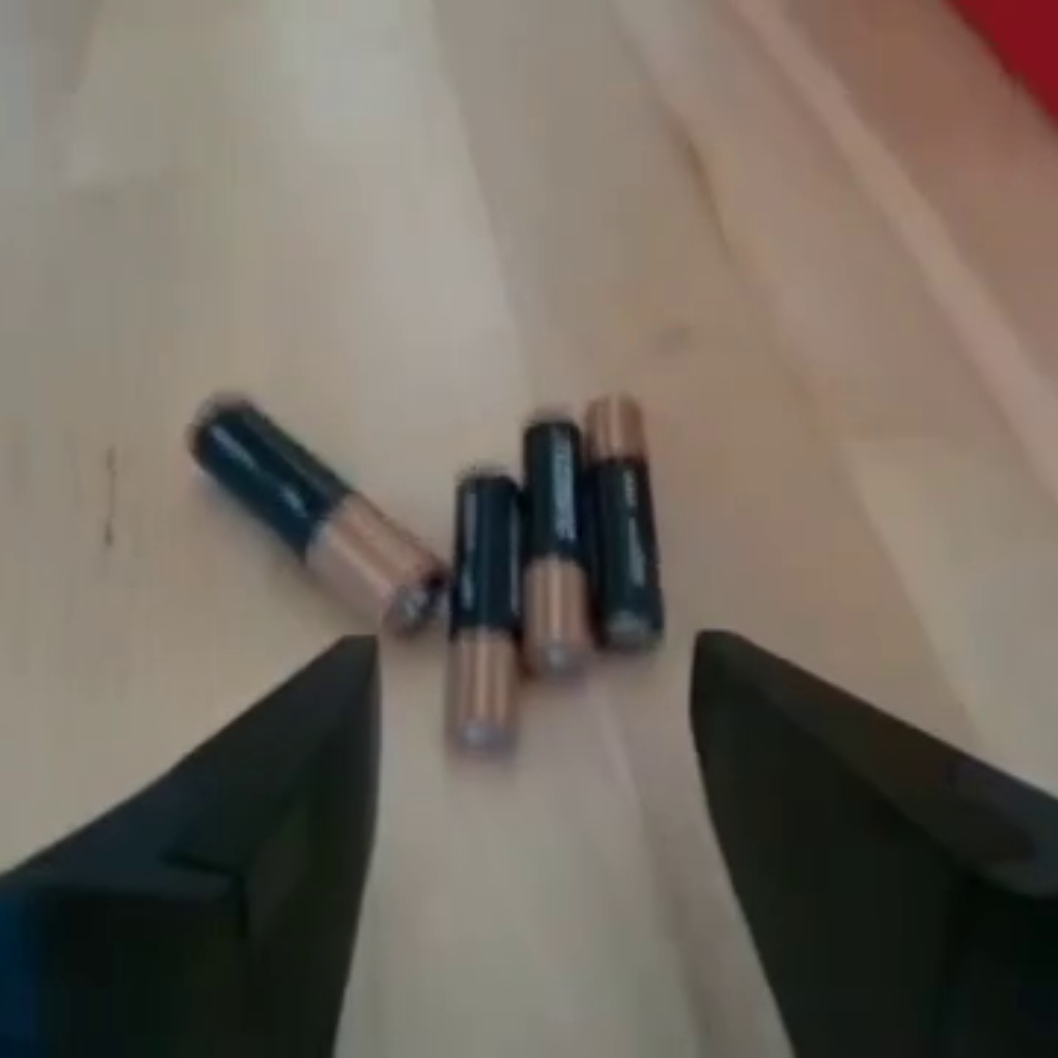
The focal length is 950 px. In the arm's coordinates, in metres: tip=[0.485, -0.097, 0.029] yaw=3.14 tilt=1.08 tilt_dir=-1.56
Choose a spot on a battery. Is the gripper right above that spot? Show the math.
Battery: pixel (371, 559)
Where the gripper would land: (532, 800)
Error right in the picture: about -0.023 m
Error up in the picture: about 0.029 m
Picture right, in the arm's axes = (cos(yaw), sin(yaw)) = (cos(3.14), sin(3.14)) = (-1.000, 0.002)
Picture up, in the arm's axes = (-sin(yaw), cos(yaw)) = (-0.002, -1.000)
Move = error right * picture right + error up * picture up = -0.023 * (-1.000, 0.002) + 0.029 * (-0.002, -1.000) = (0.023, -0.029) m
Target = tip + move = (0.485, -0.097) + (0.023, -0.029) = (0.508, -0.126) m
Distance to move = sqrt(0.023^2 + (-0.029)^2) = 0.037 m
Lined up (within 0.02 m)? 0.037 >= 0.02, so no
